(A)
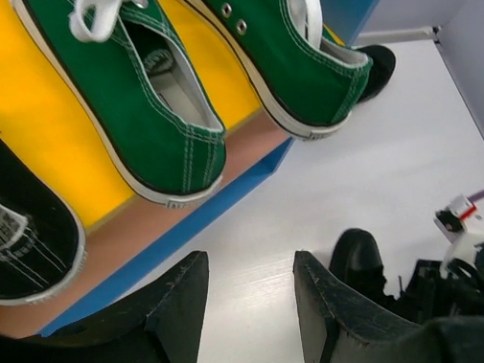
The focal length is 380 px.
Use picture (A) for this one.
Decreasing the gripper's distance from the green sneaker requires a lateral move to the left.
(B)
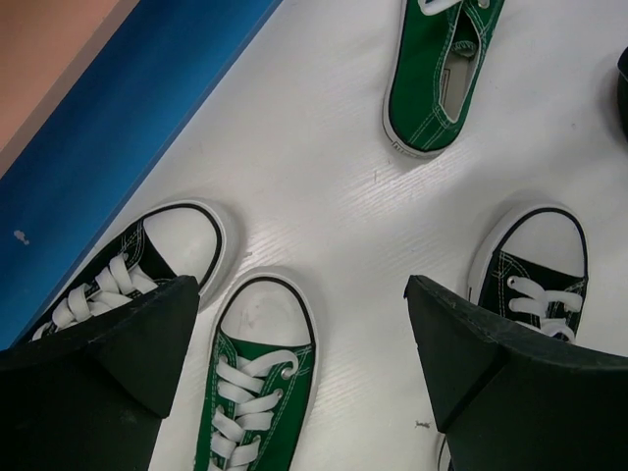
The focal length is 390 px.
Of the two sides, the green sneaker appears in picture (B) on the right.
